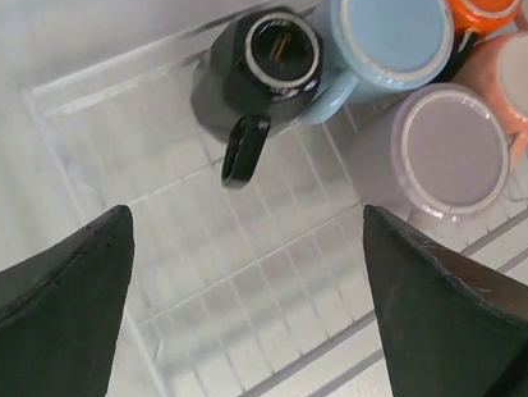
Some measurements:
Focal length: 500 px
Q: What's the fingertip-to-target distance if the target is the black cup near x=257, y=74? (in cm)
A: The black cup near x=257, y=74 is 17 cm away.
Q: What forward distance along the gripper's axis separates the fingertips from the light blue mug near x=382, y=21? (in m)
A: 0.22 m or so.
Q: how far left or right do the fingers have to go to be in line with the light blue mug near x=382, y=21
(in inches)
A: It's 4 in to the right.
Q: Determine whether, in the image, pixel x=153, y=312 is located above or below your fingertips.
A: In the image, pixel x=153, y=312 is below the fingertips.
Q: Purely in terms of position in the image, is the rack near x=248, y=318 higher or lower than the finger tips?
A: The rack near x=248, y=318 is lower in the image.
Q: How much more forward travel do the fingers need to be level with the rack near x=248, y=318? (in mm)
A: I'd say 89 mm.
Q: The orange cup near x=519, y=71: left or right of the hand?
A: Confirmed: right.
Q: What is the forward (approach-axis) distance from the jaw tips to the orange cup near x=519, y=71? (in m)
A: 0.22 m.
